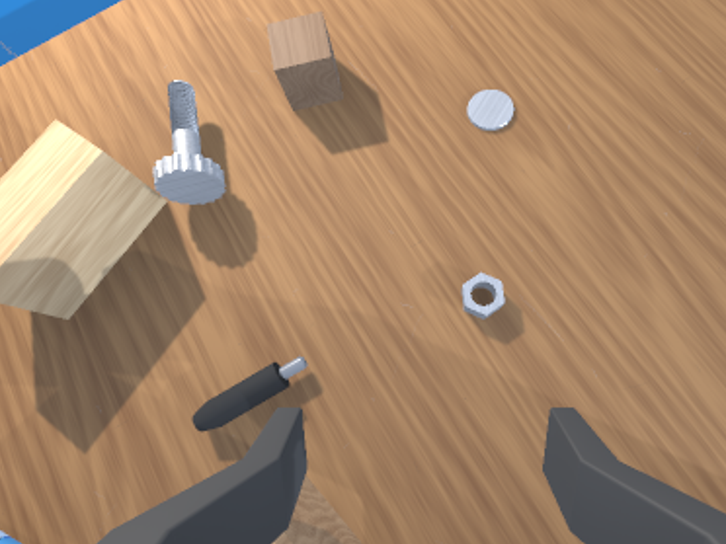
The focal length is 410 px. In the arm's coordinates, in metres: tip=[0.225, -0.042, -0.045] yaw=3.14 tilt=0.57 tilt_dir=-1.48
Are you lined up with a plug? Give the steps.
Plug: at (246, 394)
Spot straight below the gripper: (426, 433)
Gap right in the picture ≈ -0.071 m
Gap up in the picture ≈ 0.015 m
Picture right, in the arm's axes = (cos(yaw), sin(yaw)) = (cos(3.14), sin(3.14)) = (-1.000, 0.002)
Picture up, in the arm's axes = (-sin(yaw), cos(yaw)) = (-0.002, -1.000)
Move = gap right * picture right + gap up * picture up = -0.071 * (-1.000, 0.002) + 0.015 * (-0.002, -1.000) = (0.071, -0.015) m
Target = tip + move = (0.225, -0.042) + (0.071, -0.015) = (0.296, -0.057) m
Distance to move = sqrt(0.071^2 + (-0.015)^2) = 0.073 m
Lined up (within 0.02 m)? 0.073 >= 0.02, so no
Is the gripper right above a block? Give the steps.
Block: at (49, 227)
Spot straight below the gripper: (426, 433)
Gap right in the picture ≈ -0.145 m
Gap up in the picture ≈ 0.079 m
Picture right, in the arm's axes = (cos(yaw), sin(yaw)) = (cos(3.14), sin(3.14)) = (-1.000, 0.002)
Picture up, in the arm's axes = (-sin(yaw), cos(yaw)) = (-0.002, -1.000)
Move = gap right * picture right + gap up * picture up = -0.145 * (-1.000, 0.002) + 0.079 * (-0.002, -1.000) = (0.145, -0.079) m
Target = tip + move = (0.225, -0.042) + (0.145, -0.079) = (0.370, -0.121) m
Distance to move = sqrt(0.145^2 + (-0.079)^2) = 0.165 m
Lined up (within 0.02 m)? 0.165 >= 0.02, so no
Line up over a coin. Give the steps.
Coin: at (490, 110)
Spot straight below the gripper: (426, 433)
Gap right in the picture ≈ 0.034 m
Gap up in the picture ≈ 0.148 m
Picture right, in the arm's axes = (cos(yaw), sin(yaw)) = (cos(3.14), sin(3.14)) = (-1.000, 0.002)
Picture up, in the arm's axes = (-sin(yaw), cos(yaw)) = (-0.002, -1.000)
Move = gap right * picture right + gap up * picture up = 0.034 * (-1.000, 0.002) + 0.148 * (-0.002, -1.000) = (-0.034, -0.148) m
Target = tip + move = (0.225, -0.042) + (-0.034, -0.148) = (0.191, -0.190) m
Distance to move = sqrt((-0.034)^2 + (-0.148)^2) = 0.152 m
Lined up before the move (within 0.02 m)? 0.152 >= 0.02, so no
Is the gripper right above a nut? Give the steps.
Nut: at (486, 285)
Spot straight below the gripper: (426, 433)
Gap right in the picture ≈ 0.027 m
Gap up in the picture ≈ 0.060 m
Picture right, in the arm's axes = (cos(yaw), sin(yaw)) = (cos(3.14), sin(3.14)) = (-1.000, 0.002)
Picture up, in the arm's axes = (-sin(yaw), cos(yaw)) = (-0.002, -1.000)
Move = gap right * picture right + gap up * picture up = 0.027 * (-1.000, 0.002) + 0.060 * (-0.002, -1.000) = (-0.027, -0.060) m
Target = tip + move = (0.225, -0.042) + (-0.027, -0.060) = (0.198, -0.102) m
Distance to move = sqrt((-0.027)^2 + (-0.060)^2) = 0.066 m
Lined up (within 0.02 m)? 0.066 >= 0.02, so no
